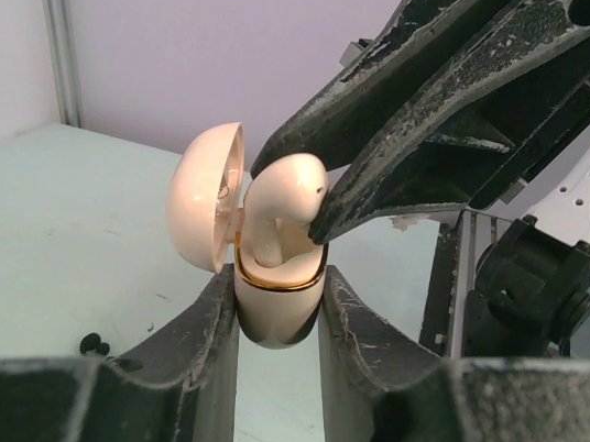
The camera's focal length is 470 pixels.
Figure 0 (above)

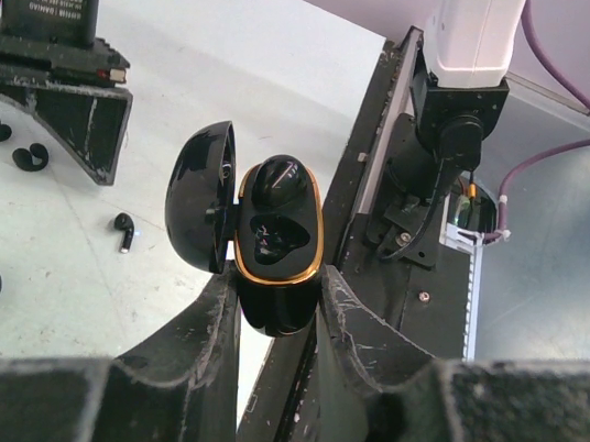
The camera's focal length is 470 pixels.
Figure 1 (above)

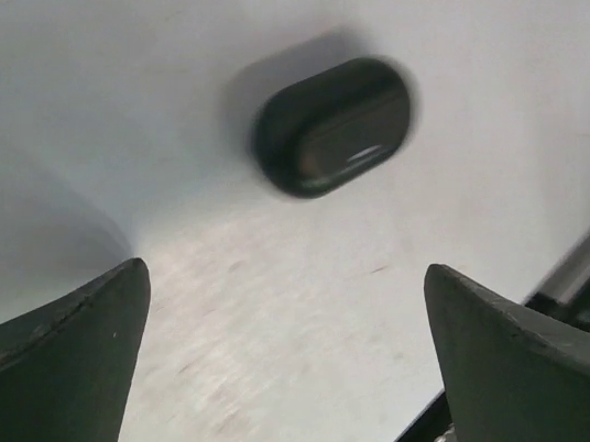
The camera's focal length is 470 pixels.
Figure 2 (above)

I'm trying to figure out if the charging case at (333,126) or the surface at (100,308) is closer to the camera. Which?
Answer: The surface at (100,308), I think.
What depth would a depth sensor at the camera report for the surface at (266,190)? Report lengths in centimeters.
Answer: The surface at (266,190) sits about 17.3 centimeters away.
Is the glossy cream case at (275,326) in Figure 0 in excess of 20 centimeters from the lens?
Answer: No.
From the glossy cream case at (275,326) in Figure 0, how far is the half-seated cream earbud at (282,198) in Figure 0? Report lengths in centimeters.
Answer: I'd say 3.3 centimeters.
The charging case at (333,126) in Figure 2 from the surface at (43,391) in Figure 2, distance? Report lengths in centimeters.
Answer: Close to 10.7 centimeters.
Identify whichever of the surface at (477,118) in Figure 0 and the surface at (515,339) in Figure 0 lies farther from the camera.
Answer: The surface at (515,339) in Figure 0, it's more distant.
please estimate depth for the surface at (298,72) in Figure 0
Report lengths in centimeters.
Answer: Around 71.7 centimeters.
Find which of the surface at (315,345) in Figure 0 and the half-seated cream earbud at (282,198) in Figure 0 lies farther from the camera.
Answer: I think the surface at (315,345) in Figure 0.
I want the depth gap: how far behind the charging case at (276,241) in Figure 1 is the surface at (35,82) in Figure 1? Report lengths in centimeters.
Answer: That's about 17.2 centimeters.
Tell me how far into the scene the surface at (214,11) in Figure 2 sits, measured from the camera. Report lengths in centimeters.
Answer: Maybe 14.3 centimeters.
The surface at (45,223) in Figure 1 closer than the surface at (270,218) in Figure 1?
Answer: No.
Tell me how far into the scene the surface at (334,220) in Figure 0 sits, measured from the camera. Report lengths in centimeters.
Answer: 10.0 centimeters from the camera.
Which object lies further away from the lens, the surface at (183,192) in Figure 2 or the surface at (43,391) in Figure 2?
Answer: The surface at (183,192) in Figure 2 is deeper.
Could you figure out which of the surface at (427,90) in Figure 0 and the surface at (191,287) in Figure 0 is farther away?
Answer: the surface at (191,287) in Figure 0
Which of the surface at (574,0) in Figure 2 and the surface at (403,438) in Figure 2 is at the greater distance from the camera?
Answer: It would be the surface at (403,438) in Figure 2.
